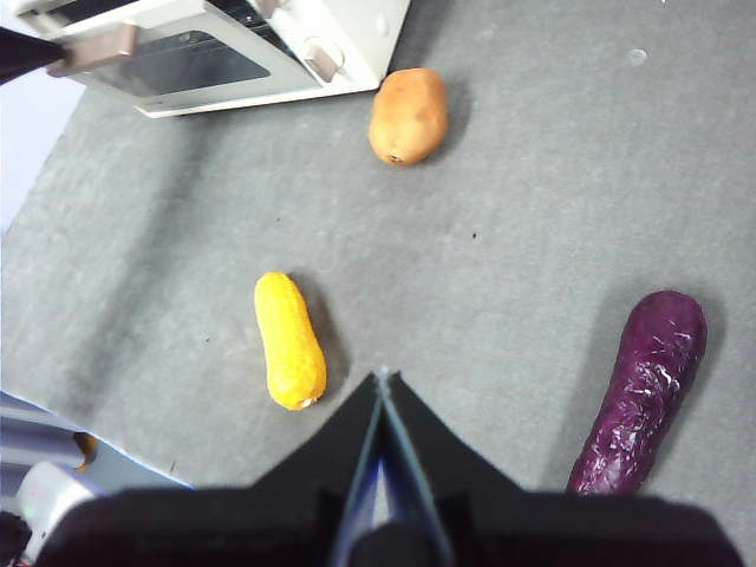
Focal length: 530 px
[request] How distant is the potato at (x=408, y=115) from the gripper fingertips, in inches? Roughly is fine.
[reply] 13 inches
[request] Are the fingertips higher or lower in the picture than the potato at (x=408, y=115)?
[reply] lower
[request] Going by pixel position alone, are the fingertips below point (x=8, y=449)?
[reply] no
